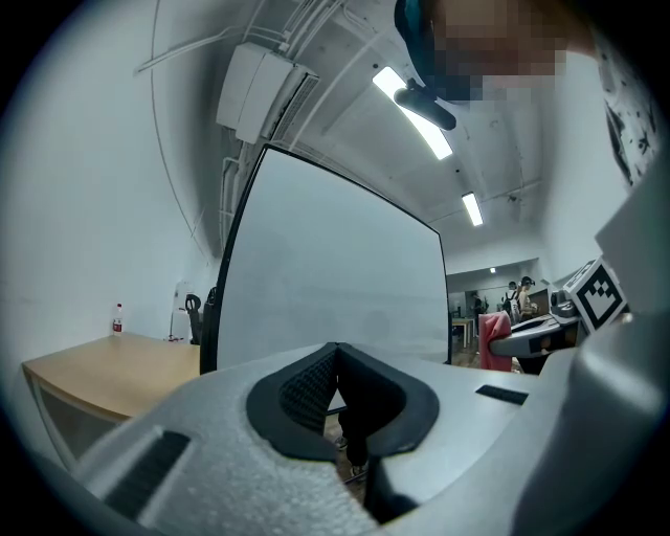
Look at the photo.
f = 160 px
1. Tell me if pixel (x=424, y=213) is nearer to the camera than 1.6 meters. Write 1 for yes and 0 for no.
0
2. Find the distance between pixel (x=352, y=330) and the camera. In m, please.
Approximately 0.503 meters
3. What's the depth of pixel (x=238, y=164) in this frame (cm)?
Approximately 170.7 centimeters
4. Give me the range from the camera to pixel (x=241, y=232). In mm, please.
Approximately 386 millimeters
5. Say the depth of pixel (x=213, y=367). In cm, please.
Approximately 27.9 centimeters
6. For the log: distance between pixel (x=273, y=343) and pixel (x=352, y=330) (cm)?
Approximately 25.3 centimeters
